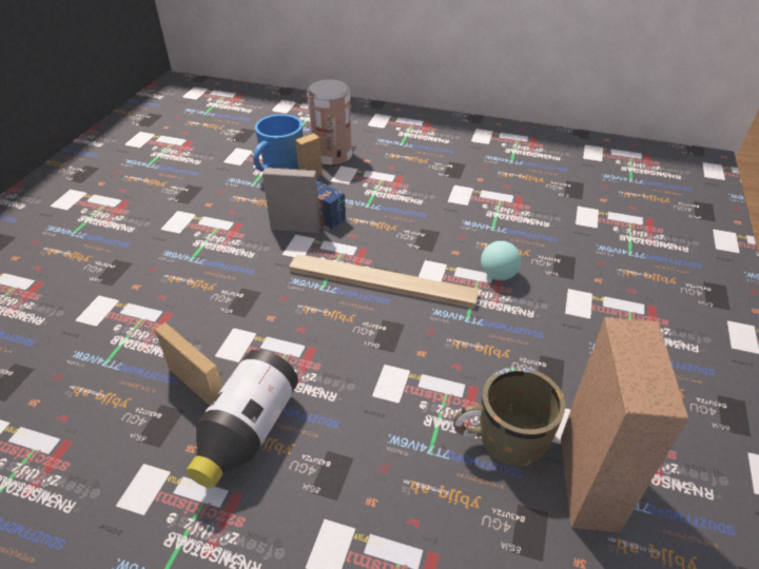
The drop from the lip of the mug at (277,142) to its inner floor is 6 centimeters.
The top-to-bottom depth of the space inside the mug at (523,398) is 6 centimeters.
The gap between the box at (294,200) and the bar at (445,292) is 6 centimeters.
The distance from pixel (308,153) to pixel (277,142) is 5 centimeters.
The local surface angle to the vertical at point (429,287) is 90°.
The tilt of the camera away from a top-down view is 47°.
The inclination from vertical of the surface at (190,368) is 1°.
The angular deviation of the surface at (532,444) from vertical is 2°.
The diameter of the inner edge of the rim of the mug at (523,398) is 7 centimeters.
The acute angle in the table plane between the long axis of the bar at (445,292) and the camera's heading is 74°.
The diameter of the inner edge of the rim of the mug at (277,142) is 7 centimeters.
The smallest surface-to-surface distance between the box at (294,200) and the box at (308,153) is 11 centimeters.
